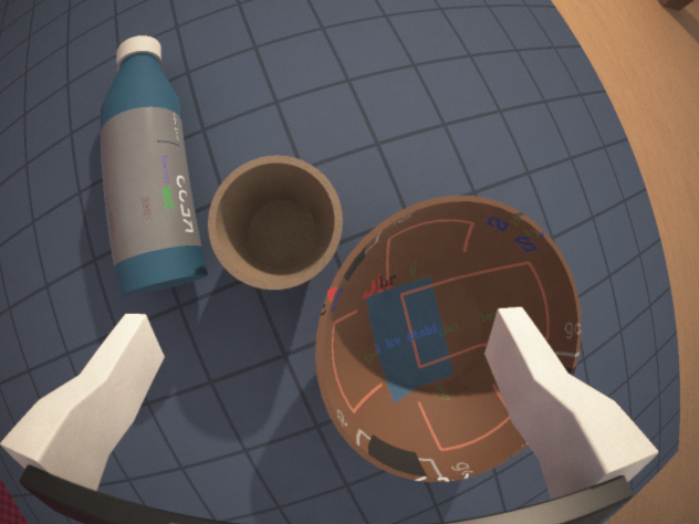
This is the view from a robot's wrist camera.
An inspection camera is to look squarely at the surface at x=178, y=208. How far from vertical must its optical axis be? roughly 60°
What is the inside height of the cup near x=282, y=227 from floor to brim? roughly 2 inches
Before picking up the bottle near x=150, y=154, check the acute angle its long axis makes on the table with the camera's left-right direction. roughly 75°
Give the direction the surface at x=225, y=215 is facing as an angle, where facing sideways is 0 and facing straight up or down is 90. roughly 7°
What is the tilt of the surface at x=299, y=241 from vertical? roughly 90°
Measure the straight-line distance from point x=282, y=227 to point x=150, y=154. roughly 3 inches
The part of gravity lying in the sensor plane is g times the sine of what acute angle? roughly 7°
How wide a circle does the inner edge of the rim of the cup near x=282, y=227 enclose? roughly 2 inches
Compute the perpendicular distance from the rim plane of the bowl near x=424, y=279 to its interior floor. roughly 2 inches
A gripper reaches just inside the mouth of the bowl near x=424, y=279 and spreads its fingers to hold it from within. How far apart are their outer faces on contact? roughly 5 inches
